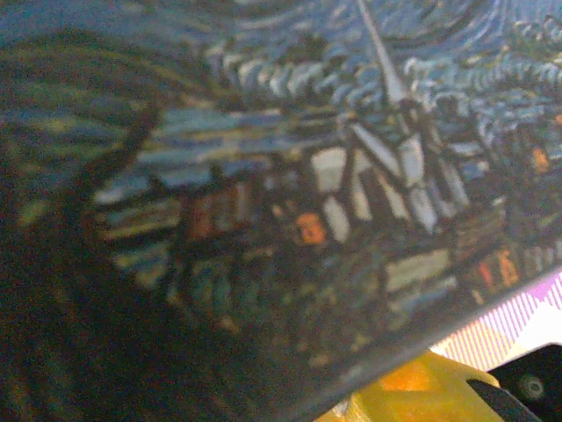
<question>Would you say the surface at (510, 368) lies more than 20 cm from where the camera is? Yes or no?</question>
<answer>no</answer>
